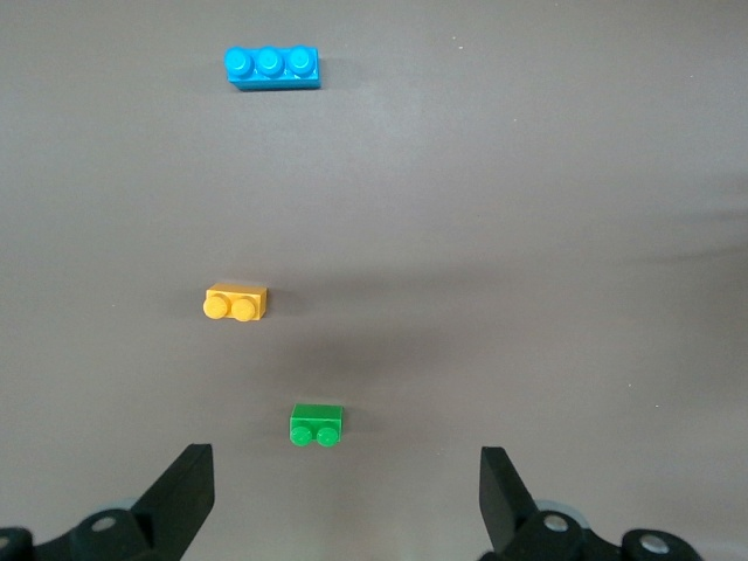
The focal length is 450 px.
<question>Does the blue brick at (269, 67) lie more than 70 centimetres away from the gripper's fingertips in a direct line?
a) No
b) Yes</question>
<answer>a) No</answer>
<question>In the picture, does the green brick at (318, 423) sit to the left or to the right of the jaws of the gripper?
a) right
b) left</question>
<answer>b) left</answer>
<question>Can you tell me whether moving the gripper 20 centimetres forward would leave its fingertips short of the green brick at (318, 423)?
a) Yes
b) No</question>
<answer>a) Yes</answer>
